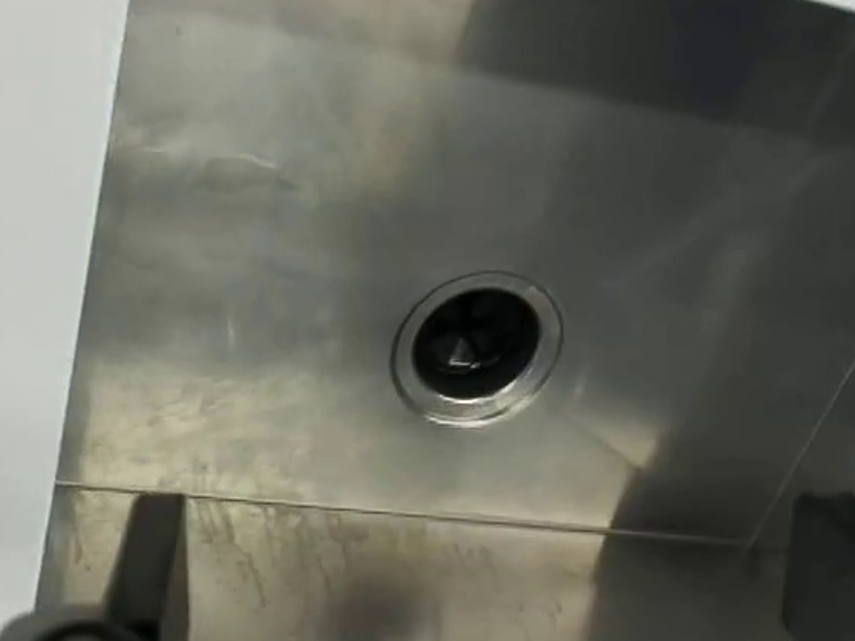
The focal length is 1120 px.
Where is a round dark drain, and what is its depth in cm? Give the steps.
Location: (475, 356)
Edges: (396, 348), (558, 348)
Span in pixels = 558 - 396 = 162 px
Physical span ≈ 11.4 cm
Depth = focal length * physical span / span in pixels = 1120 * 11.4 / 162 = 78.8 cm
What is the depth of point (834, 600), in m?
0.147
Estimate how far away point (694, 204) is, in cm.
71.6
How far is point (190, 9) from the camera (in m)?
0.599
